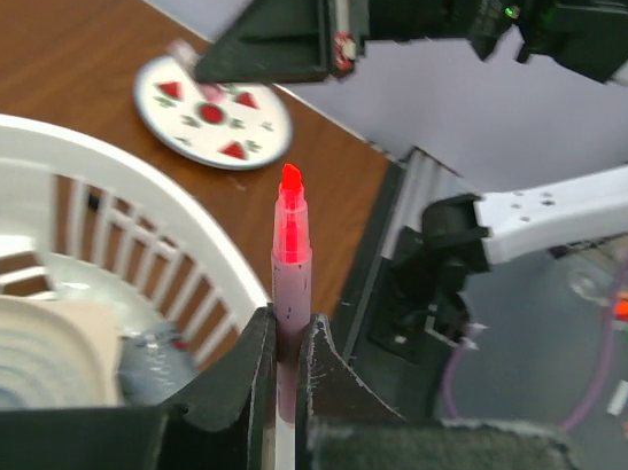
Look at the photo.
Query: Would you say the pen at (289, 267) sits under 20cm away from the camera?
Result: Yep
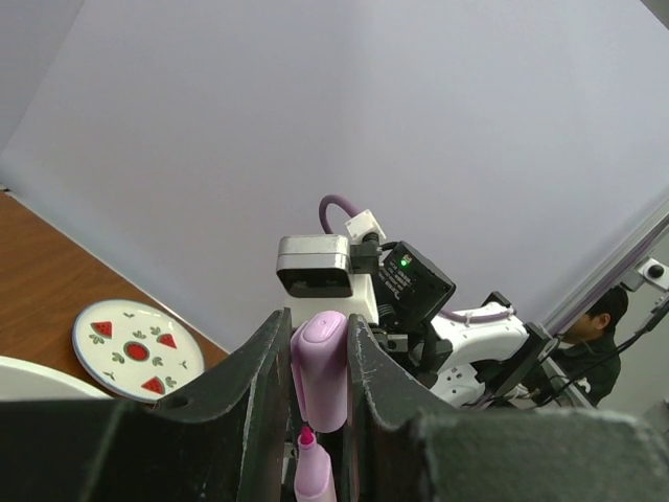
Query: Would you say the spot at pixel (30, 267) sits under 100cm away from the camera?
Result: Yep
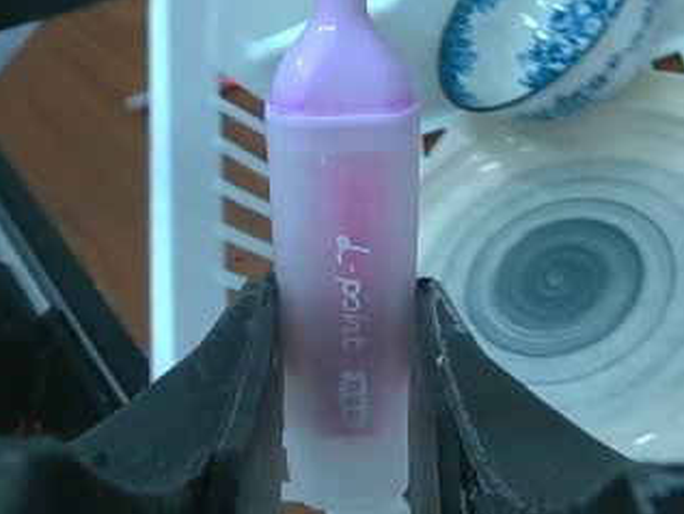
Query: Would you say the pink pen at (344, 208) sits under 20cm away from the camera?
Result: Yep
